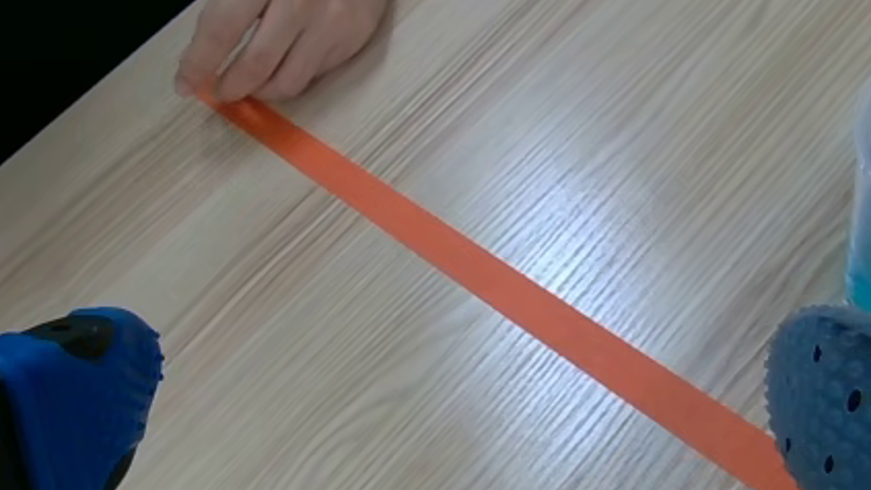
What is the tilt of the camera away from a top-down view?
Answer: roughly 38 degrees
